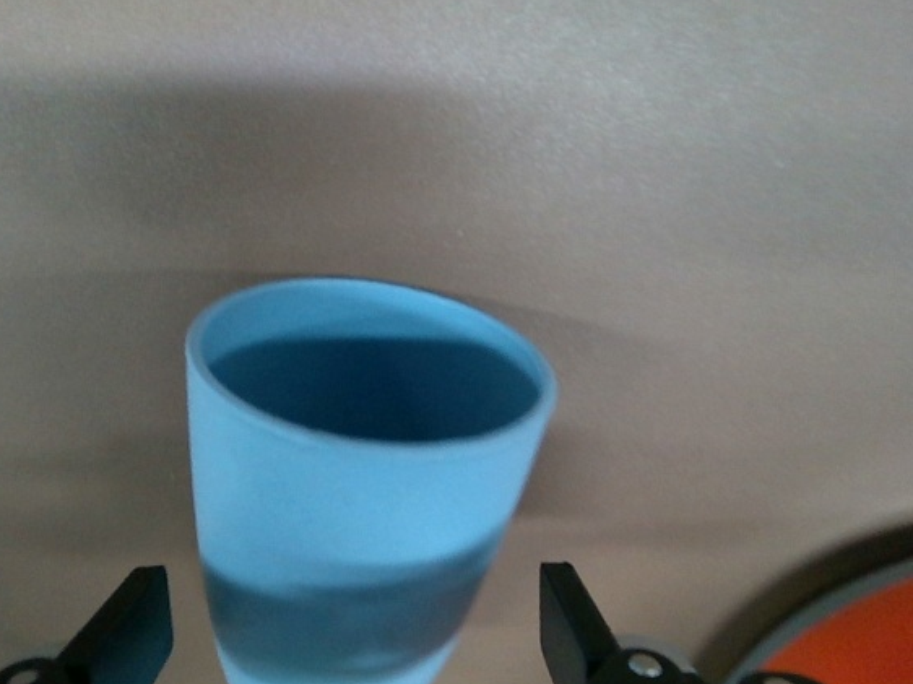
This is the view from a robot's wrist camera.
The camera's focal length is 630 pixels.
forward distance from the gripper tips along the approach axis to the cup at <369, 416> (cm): 1.6
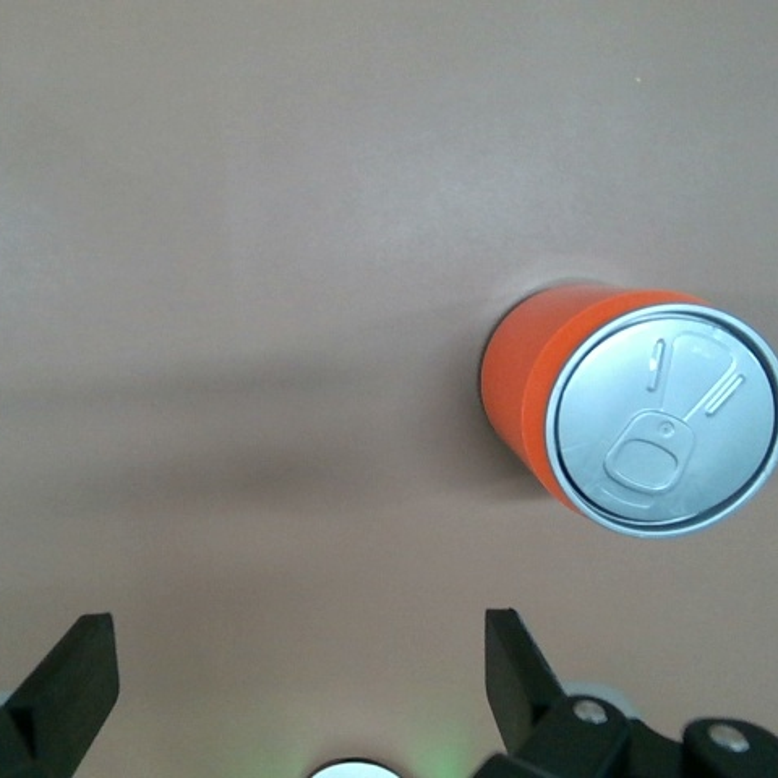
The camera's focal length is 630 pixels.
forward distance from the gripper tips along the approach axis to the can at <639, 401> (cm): 26.5
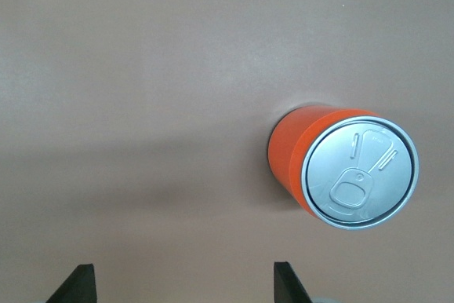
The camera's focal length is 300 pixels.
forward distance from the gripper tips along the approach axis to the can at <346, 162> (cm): 26.0
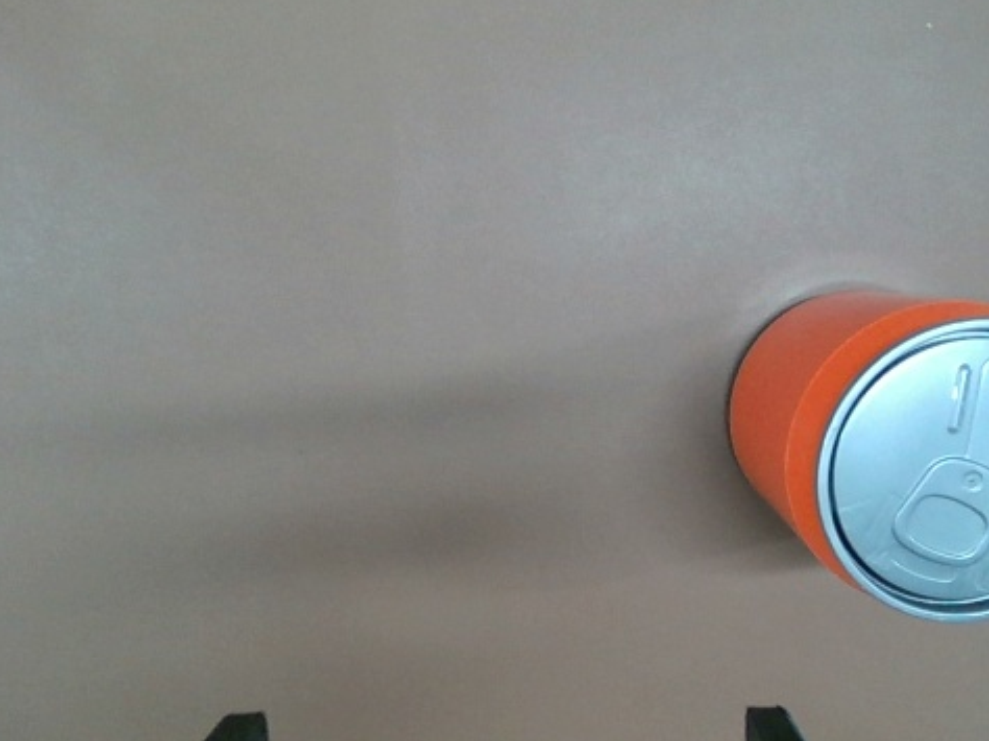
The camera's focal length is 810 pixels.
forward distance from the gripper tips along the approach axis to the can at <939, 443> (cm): 26.1
